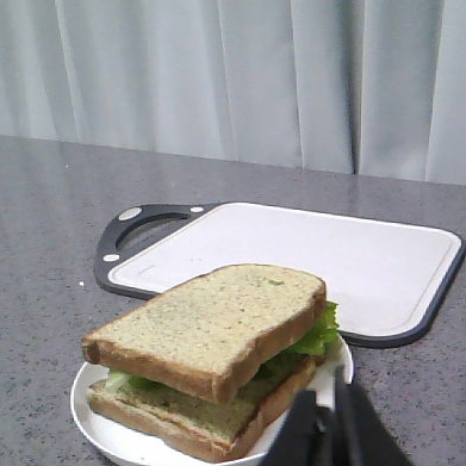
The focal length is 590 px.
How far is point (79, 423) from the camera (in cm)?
34.7
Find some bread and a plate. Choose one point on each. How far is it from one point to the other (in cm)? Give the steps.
Bread: pixel (199, 339), depth ≈ 34.7 cm
Plate: pixel (138, 452), depth ≈ 35.0 cm
Offset across the image ≈ 7.6 cm
Depth offset = 35.0 - 34.7 = 0.3 cm
Distance = sqrt(offset across the image^2 + depth offset^2) = sqrt(7.6^2 + 0.3^2) = 7.6 cm
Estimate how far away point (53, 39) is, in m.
0.969
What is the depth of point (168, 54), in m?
0.908
